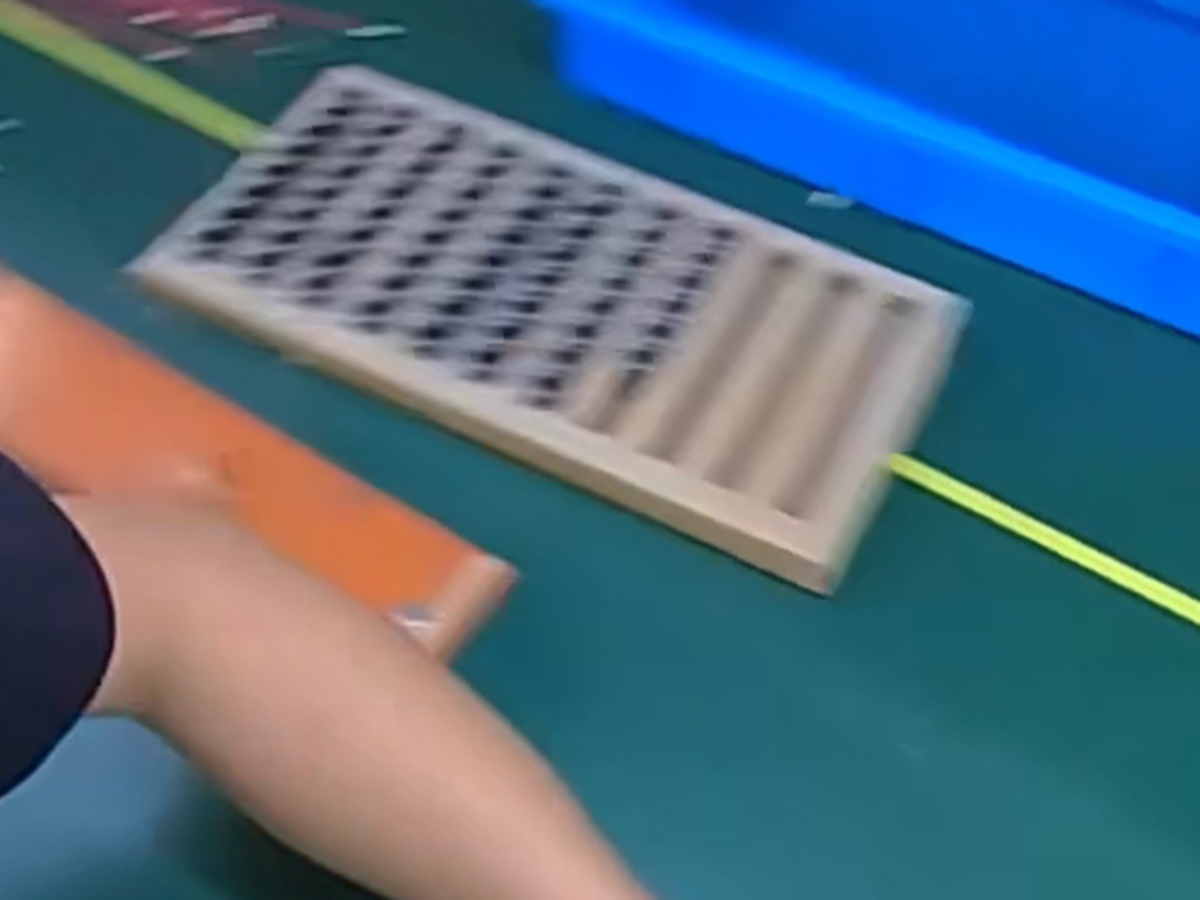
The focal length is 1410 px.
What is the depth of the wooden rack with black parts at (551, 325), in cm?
68.0
